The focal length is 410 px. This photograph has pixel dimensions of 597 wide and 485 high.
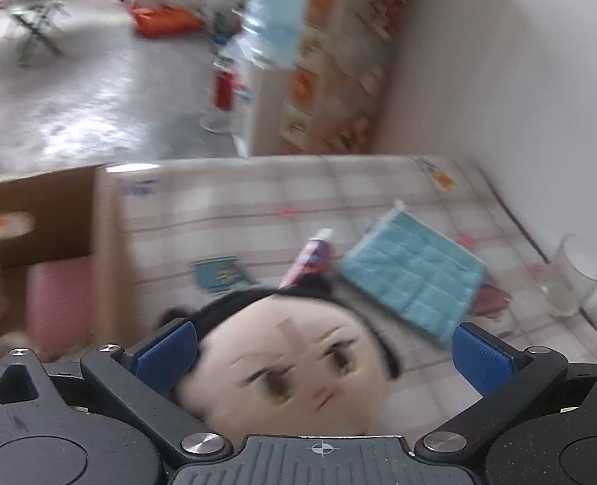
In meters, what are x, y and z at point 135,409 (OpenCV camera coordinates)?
(-0.033, 0.033, 0.072)

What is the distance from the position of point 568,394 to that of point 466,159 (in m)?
0.587

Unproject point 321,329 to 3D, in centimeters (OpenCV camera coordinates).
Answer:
(1.3, 5.3, 24.5)

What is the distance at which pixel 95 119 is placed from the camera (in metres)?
1.281

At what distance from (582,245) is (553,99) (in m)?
0.201

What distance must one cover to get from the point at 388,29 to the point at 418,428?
2.170 feet

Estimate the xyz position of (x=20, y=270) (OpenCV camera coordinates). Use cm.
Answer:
(-29.2, 3.2, 35.5)

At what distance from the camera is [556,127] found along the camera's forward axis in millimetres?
445

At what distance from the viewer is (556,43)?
41.2 centimetres

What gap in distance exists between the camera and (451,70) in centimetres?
62.8

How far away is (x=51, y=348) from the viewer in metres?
0.291

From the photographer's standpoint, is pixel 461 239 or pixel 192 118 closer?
pixel 461 239

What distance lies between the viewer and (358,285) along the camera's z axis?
393 millimetres

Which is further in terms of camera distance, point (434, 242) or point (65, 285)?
point (434, 242)

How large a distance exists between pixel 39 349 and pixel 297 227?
294mm

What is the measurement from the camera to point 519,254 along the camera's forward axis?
473mm

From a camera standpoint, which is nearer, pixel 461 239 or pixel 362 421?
pixel 362 421

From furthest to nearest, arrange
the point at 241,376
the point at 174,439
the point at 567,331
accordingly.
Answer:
the point at 567,331 → the point at 241,376 → the point at 174,439

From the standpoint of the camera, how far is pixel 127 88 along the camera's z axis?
57.47 inches

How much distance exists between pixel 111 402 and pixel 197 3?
7.782 feet

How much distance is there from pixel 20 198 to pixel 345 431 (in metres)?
0.342

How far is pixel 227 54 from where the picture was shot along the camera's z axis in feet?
4.554

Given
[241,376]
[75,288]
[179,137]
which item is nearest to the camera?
[241,376]
